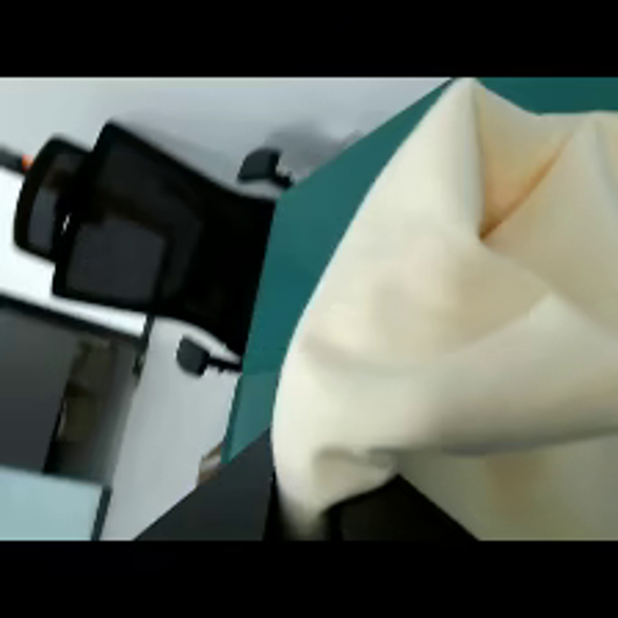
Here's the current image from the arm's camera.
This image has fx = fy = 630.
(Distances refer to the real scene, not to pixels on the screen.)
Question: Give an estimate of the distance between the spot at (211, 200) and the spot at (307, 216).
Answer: The spot at (307, 216) lies at a distance from the spot at (211, 200) of about 0.91 m.

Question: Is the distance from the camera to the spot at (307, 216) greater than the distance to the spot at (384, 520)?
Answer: Yes

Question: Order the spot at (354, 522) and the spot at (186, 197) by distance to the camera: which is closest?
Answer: The spot at (354, 522) and the spot at (186, 197) differ in depth, and the closer of them is the spot at (354, 522).

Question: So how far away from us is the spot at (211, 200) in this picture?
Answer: The z-distance from the camera to the spot at (211, 200) is 1.83 m.

